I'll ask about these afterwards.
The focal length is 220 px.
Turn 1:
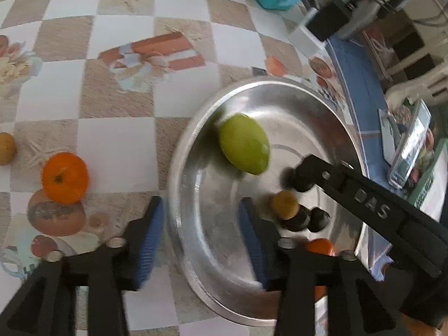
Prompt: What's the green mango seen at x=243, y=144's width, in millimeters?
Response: Around 37 millimeters.

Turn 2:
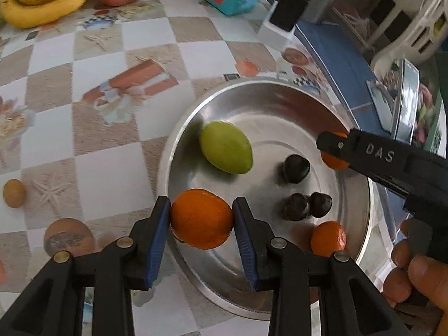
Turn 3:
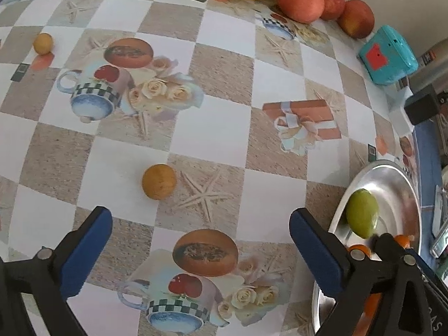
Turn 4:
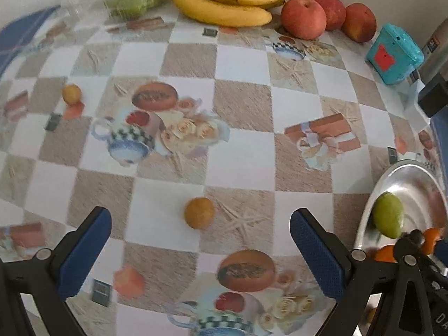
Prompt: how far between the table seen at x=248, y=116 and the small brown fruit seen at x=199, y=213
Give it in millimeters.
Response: Around 114 millimeters.

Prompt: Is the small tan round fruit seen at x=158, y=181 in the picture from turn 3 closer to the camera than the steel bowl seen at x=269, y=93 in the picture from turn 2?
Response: Yes.

